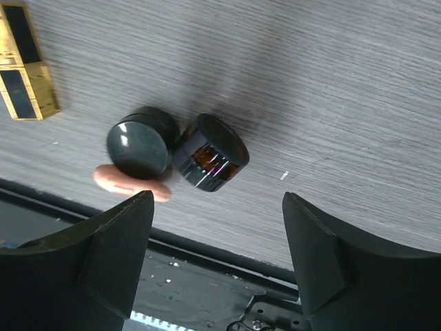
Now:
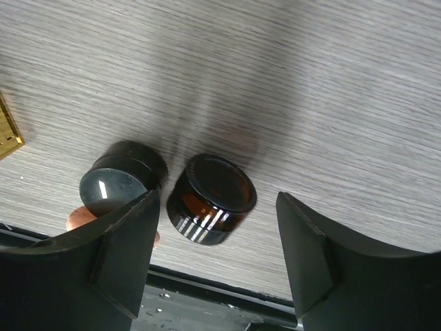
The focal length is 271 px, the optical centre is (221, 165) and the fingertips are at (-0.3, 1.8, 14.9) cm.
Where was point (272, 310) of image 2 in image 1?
[275, 284]
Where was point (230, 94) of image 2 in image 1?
[234, 62]
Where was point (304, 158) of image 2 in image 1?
[299, 122]
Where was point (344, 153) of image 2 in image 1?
[333, 116]
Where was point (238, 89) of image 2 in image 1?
[241, 58]
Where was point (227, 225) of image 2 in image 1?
[224, 174]
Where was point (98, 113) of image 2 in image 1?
[124, 82]
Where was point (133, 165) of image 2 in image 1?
[151, 121]
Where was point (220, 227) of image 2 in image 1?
[218, 175]
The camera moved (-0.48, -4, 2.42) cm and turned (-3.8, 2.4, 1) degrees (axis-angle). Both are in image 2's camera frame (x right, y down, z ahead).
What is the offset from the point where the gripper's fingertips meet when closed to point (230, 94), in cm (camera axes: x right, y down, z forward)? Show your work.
Match in image 1: (234, 62)
Lens distortion: small
Corrected for the turn = (234, 62) rotated by (3.8, -2.4, -1) degrees = (221, 41)
Disparity in y = 41 - 94 = -53 px
Pixels from centre = 41 - 165 = -124 px
Depth = (focal length * move down - pixels from centre * move ahead) / disparity = (271 * (-4) - (-124) * 2.42) / (-53) = (-1084 - (-300.08)) / (-53) = -783.92 / (-53) = 14.8 cm
Right of the camera = (x - centre x) * depth / focal length = (230 - 221) * 14.8 / 271 = 0.5 cm
Down from the camera = (y - centre y) * depth / focal length = (94 - 165) * 14.8 / 271 = -3.9 cm
Offset = (right, down, depth) - fingertips = (0.5, -3.9, 14.8) - (-0.3, 1.8, 14.9) = (0.8, -5.7, -0.1) cm
Would closing now pinch that exact spot? no
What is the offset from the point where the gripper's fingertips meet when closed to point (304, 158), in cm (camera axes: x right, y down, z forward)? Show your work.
Match in image 1: (299, 122)
Lens distortion: small
Corrected for the turn = (299, 122) rotated by (3.8, -2.4, -1) degrees = (287, 103)
Disparity in y = 103 - 158 = -55 px
Pixels from centre = 103 - 165 = -62 px
Depth = (focal length * move down - pixels from centre * move ahead) / disparity = (271 * (-4) - (-62) * 2.42) / (-55) = (-1084 - (-150.04)) / (-55) = -933.96 / (-55) = 17.0 cm
Right of the camera = (x - centre x) * depth / focal length = (304 - 221) * 17.0 / 271 = 5.2 cm
Down from the camera = (y - centre y) * depth / focal length = (158 - 165) * 17.0 / 271 = -0.4 cm
Offset = (right, down, depth) - fingertips = (5.2, -0.4, 17.0) - (-0.3, 1.8, 14.9) = (5.5, -2.2, 2.1) cm
Would closing now pinch that exact spot? no
